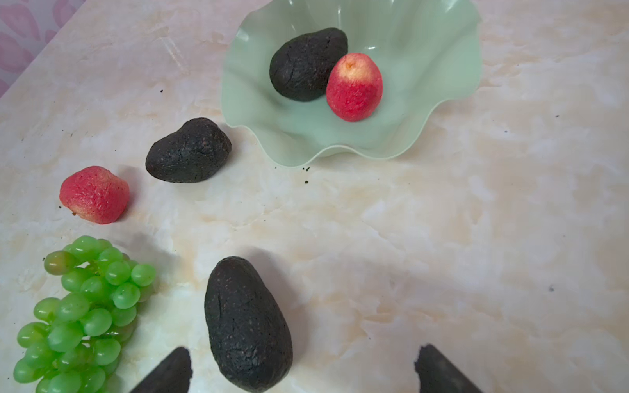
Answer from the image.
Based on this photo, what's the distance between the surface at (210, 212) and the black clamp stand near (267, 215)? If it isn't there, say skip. skip
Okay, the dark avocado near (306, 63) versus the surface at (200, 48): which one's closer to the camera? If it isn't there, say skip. The dark avocado near (306, 63), I think.
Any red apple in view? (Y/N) Y
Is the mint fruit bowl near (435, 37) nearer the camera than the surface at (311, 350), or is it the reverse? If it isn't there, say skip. I'd say the surface at (311, 350).
